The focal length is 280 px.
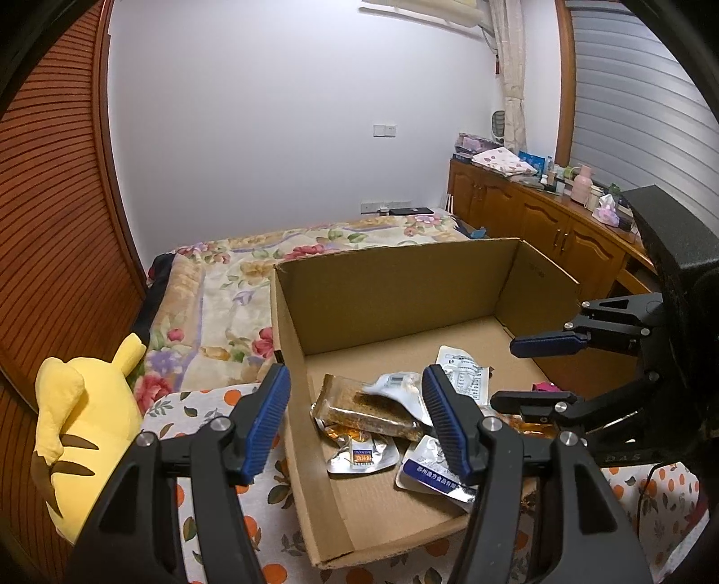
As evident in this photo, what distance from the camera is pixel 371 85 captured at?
4.825 ft

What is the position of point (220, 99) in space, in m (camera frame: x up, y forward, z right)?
(1.254, 1.248, -0.861)

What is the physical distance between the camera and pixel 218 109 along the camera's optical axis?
4.214ft

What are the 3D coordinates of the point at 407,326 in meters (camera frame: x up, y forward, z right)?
(-0.035, 0.332, 0.061)

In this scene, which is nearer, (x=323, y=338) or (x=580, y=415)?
(x=580, y=415)

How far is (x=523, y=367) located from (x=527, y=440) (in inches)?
10.89

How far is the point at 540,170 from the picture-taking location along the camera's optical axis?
55.60 inches

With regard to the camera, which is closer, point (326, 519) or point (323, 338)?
point (326, 519)

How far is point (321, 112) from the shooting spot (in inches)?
59.79

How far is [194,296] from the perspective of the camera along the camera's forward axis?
0.746 meters

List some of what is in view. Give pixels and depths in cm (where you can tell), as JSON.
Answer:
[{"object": "flowered bed", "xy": [234, 288], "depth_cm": 87.7}, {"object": "open cardboard box", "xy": [395, 288], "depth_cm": 29.5}, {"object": "orange-print cloth", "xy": [215, 404], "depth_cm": 25.3}, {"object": "yellow plush toy", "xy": [81, 431]}, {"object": "brown snack bar", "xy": [368, 411], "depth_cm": 22.4}]

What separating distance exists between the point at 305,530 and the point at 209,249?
1.167 metres

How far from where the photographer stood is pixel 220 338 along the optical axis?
67.6 cm

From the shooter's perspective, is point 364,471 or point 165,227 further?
point 165,227

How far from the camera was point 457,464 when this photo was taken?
67mm

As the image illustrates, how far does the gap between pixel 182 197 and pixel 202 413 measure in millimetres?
1867

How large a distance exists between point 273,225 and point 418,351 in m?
1.834

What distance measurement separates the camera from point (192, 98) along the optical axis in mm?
1167
